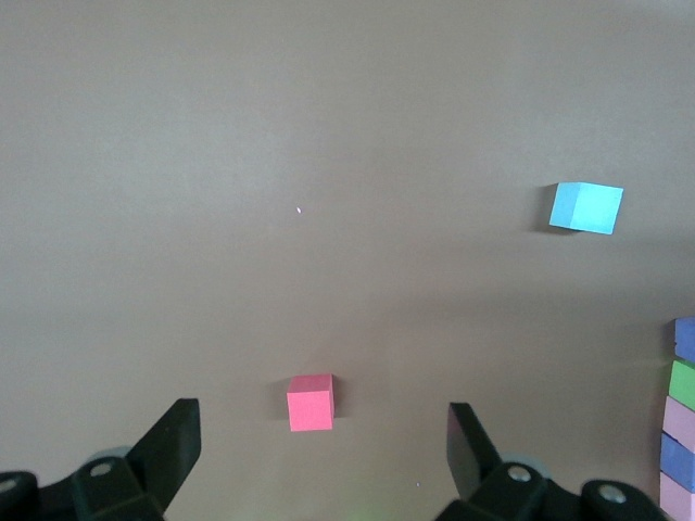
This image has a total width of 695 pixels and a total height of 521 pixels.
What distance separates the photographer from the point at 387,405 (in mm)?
660

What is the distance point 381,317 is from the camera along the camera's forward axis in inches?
25.05

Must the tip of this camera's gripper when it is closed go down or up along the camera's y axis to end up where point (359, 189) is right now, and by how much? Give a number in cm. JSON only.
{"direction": "up", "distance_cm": 17.1}

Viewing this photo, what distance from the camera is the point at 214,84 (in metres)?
0.578

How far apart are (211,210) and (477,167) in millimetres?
387

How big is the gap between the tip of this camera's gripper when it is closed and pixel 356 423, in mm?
536

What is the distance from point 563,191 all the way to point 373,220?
0.269 metres

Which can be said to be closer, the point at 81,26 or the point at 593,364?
the point at 81,26

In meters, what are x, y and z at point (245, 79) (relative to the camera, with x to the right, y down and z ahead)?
(-0.145, -0.256, 0.578)

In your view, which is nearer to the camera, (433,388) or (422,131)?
(422,131)

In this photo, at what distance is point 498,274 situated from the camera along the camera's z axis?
62.6cm

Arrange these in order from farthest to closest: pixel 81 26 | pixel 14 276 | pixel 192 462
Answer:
pixel 14 276, pixel 81 26, pixel 192 462

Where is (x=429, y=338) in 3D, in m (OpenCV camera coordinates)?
(0.120, 0.111, 0.642)

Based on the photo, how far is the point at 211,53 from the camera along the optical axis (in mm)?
572

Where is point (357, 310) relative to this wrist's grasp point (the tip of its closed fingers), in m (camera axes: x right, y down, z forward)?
(0.021, 0.007, 0.470)

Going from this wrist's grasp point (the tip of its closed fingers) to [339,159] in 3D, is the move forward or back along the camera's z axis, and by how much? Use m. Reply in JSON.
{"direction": "forward", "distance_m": 0.432}

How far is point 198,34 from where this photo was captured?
0.567m

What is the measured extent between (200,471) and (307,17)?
27.72 inches

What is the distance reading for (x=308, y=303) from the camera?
2.073ft

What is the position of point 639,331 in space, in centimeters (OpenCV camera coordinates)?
(44.4, 10.2, 64.3)

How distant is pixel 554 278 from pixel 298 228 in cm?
38.9

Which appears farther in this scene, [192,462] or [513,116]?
[513,116]

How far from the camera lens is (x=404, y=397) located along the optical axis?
2.159 ft

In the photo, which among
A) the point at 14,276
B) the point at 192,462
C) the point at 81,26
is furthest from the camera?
the point at 14,276

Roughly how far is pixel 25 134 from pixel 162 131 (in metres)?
0.193

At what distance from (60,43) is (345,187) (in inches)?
17.06

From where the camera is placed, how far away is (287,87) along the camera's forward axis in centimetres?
58.0
